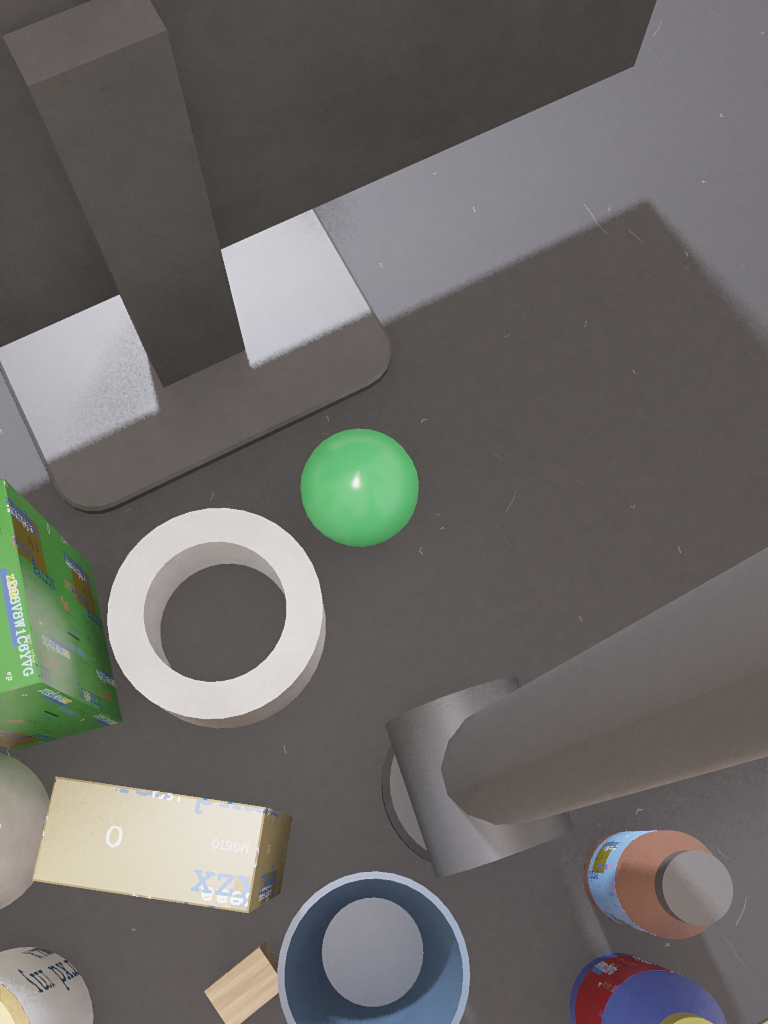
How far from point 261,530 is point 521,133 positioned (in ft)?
1.101

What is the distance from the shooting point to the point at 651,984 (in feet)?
1.547

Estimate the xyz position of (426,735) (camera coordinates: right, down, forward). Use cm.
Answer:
(1.9, 10.1, 48.0)

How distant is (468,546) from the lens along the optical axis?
629 mm

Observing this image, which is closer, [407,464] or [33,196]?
[33,196]

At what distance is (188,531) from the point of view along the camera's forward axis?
580 millimetres

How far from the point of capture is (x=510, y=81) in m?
0.584

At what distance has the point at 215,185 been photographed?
1.767ft

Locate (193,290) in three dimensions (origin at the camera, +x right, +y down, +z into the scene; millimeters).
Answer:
(-101, -117, 564)

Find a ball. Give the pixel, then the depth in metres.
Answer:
(359, 487), 0.570 metres

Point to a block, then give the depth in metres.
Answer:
[245, 986], 0.526 metres

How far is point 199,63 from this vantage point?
457 mm

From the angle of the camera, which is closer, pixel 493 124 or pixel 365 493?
pixel 365 493

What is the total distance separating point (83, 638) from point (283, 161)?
0.266 meters

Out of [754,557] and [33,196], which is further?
[33,196]

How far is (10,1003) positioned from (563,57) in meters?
0.544

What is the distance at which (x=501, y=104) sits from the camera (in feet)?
1.968

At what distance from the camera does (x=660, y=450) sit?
649mm

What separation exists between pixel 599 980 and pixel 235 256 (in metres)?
0.463
